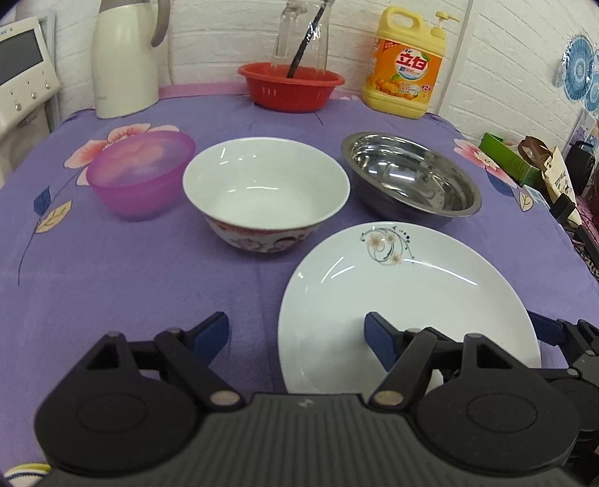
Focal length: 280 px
the cream thermos jug at (125,60) camera range = 298 mm.
the purple plastic bowl at (140,172) distance to camera = 235 mm.
camera depth of the flower motif at (377,241) = 194 mm.
depth at the bag at (539,165) = 576 mm.
est. distance the red basket at (292,86) to the bag at (539,165) = 727 mm.
the yellow detergent bottle at (406,64) depth (from camera) = 427 mm.
